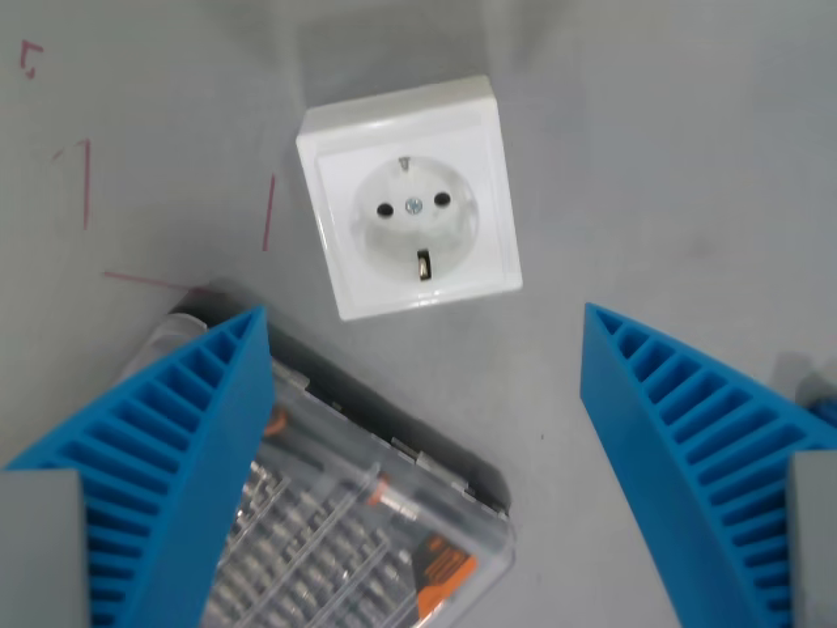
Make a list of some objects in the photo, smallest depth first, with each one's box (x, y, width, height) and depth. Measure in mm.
white power socket: [297, 77, 225, 242]; 260 mm
transparent plastic toolbox: [124, 314, 390, 314]; 325 mm
silver screwdriver bit: [225, 565, 35, 41]; 337 mm
silver screwdriver bit: [214, 581, 32, 35]; 339 mm

